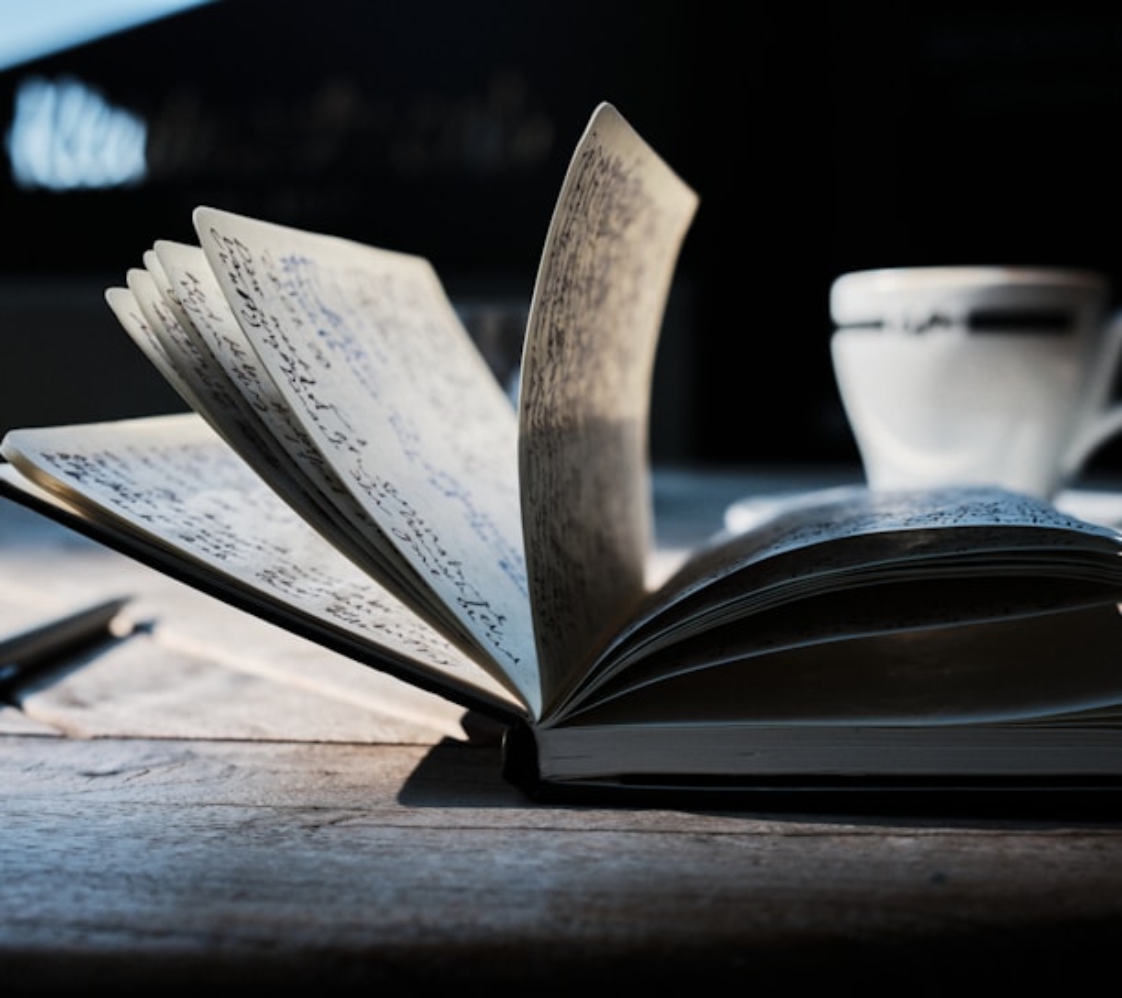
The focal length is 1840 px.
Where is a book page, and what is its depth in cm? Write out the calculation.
Position in the image: (596, 391)
Edges: (552, 699), (618, 116)
Span in pixels = √((618 - 552)² + (699 - 116)²) = 587 px
Physical span ≈ 12.5 cm
Distance from the camera = focal length · physical span / span in pixels = 1840 · 12.5 / 587 = 39.2 cm
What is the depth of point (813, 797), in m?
0.32
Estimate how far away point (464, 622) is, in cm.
33.4
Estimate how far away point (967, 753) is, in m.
0.33
